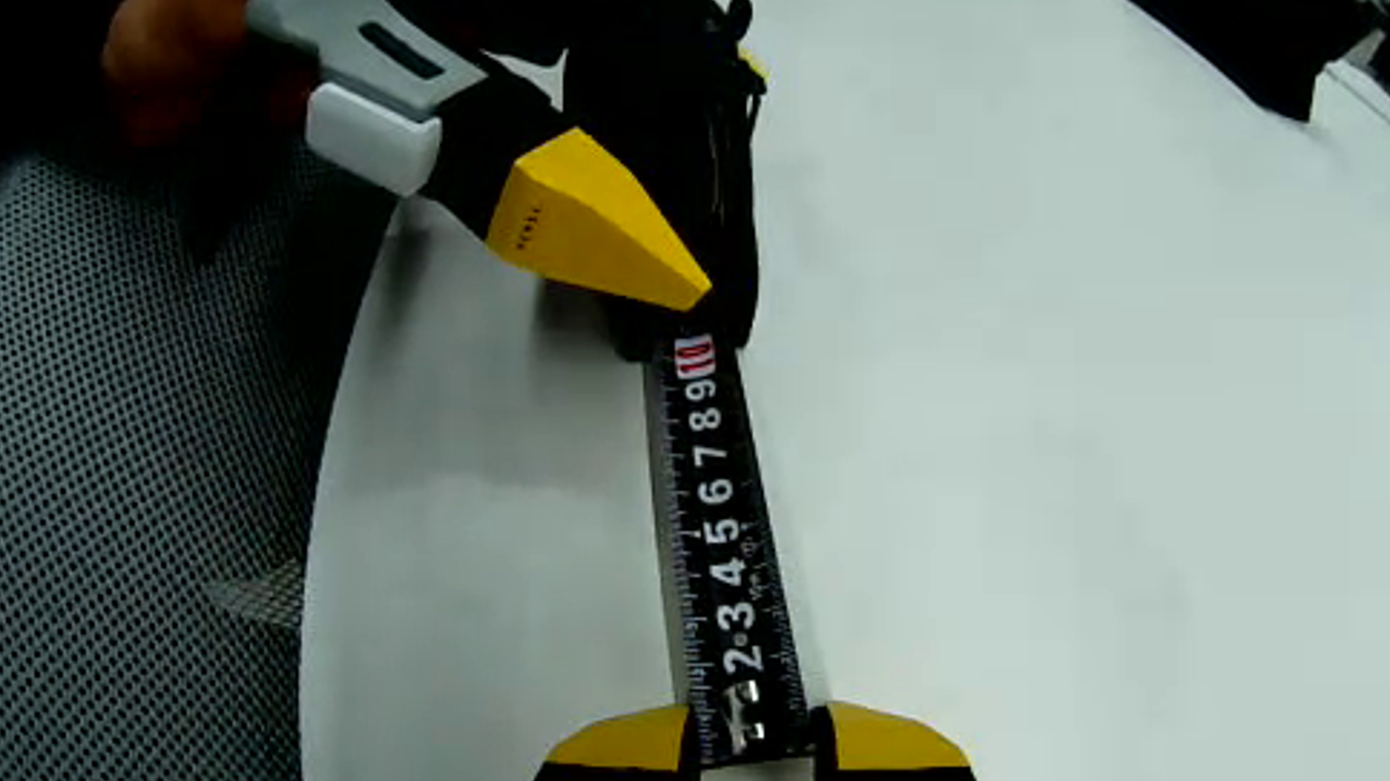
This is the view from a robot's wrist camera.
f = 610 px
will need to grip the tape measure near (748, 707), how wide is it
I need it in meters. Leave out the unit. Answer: 0.022
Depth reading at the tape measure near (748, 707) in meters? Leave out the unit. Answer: 0.105
